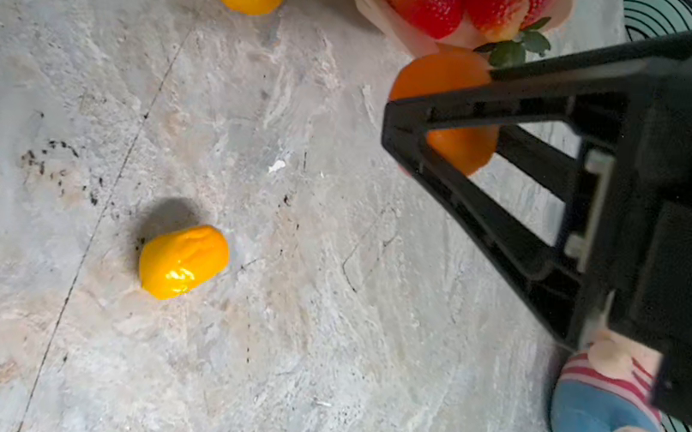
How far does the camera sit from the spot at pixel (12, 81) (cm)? about 18.4 cm
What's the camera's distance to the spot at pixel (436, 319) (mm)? about 385 mm
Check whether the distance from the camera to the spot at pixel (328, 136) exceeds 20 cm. yep
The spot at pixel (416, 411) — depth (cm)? about 36.7 cm
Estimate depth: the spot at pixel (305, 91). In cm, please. about 29.3 cm
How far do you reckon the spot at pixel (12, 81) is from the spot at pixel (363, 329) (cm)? about 21.5 cm
